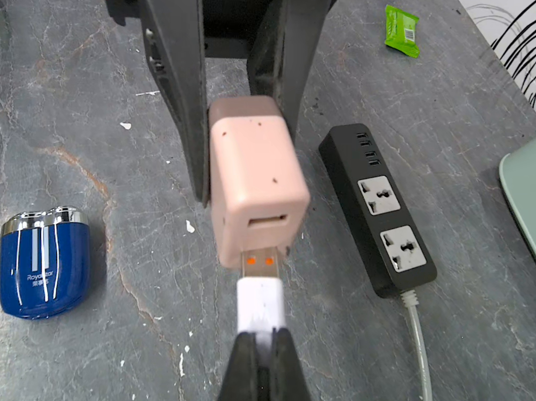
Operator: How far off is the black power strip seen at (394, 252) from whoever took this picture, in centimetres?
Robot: Estimated at 29.8cm.
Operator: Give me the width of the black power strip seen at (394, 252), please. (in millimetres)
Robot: About 58mm, judging by the image.
